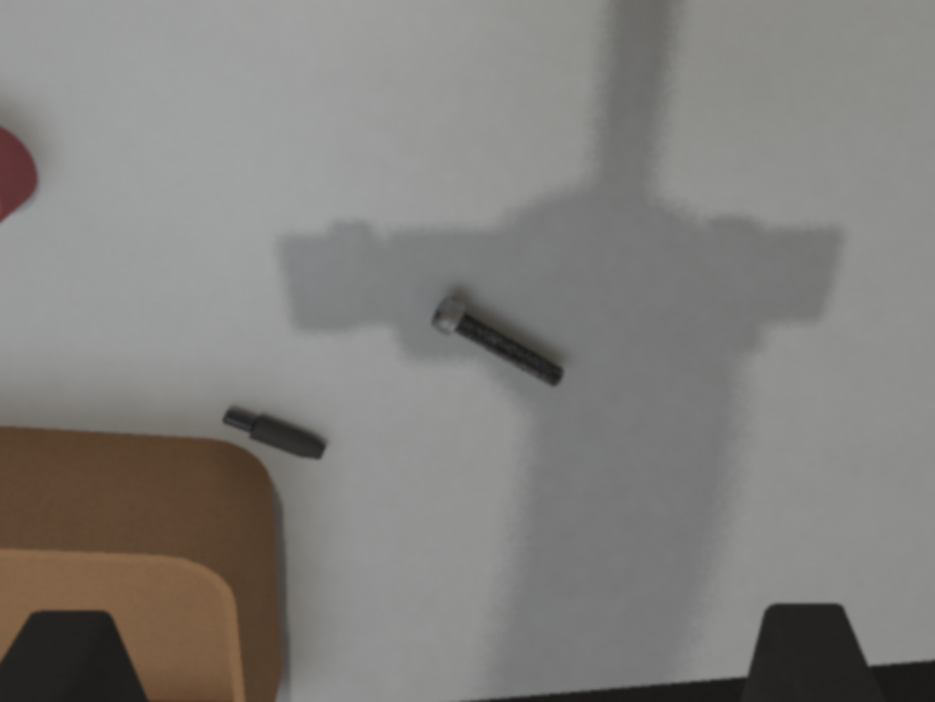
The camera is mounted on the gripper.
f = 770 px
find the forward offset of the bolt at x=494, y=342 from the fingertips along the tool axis Roughly 15.1 cm ahead of the tips.
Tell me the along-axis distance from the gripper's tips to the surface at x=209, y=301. 15.5 cm.
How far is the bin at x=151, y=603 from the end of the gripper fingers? roughly 27.6 cm
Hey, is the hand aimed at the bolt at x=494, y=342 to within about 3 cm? No.
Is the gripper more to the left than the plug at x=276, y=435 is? No.
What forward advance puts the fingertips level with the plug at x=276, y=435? Approximately 14.8 cm.
